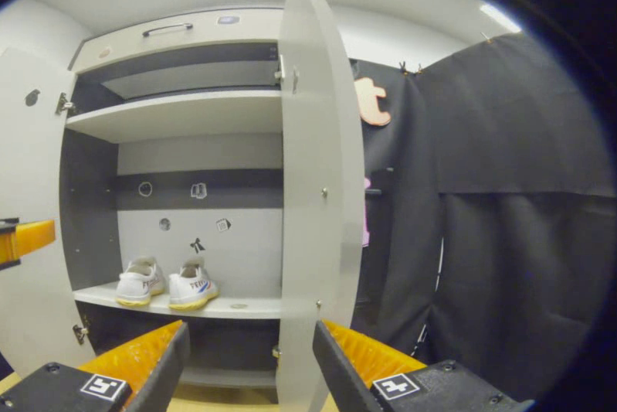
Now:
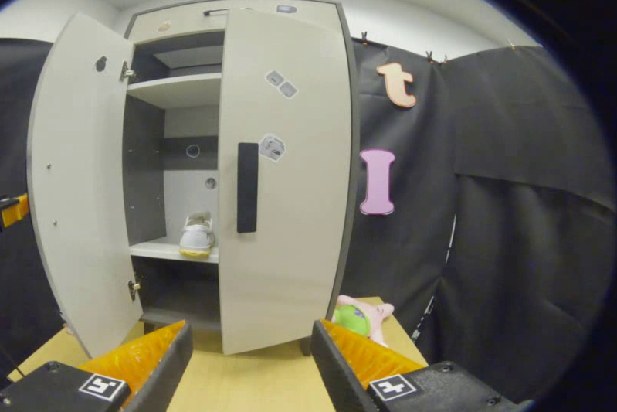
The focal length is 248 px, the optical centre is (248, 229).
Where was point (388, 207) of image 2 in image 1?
[365, 237]
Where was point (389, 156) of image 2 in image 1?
[365, 182]
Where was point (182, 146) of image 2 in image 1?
[134, 184]
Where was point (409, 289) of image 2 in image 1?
[396, 323]
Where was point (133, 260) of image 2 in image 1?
[78, 305]
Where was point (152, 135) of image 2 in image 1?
[102, 173]
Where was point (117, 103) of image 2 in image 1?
[53, 139]
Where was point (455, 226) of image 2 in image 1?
[443, 249]
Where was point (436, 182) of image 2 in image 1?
[419, 204]
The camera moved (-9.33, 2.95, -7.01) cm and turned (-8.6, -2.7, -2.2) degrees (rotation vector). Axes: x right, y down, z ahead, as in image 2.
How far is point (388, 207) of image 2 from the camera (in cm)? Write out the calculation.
Same point in image 1: (365, 237)
Lens distortion: too large to triangulate
Depth by eye ≈ 95.1 cm
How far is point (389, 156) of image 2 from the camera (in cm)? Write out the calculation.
Same point in image 1: (365, 182)
Lens distortion: too large to triangulate
Depth by eye ≈ 89.8 cm
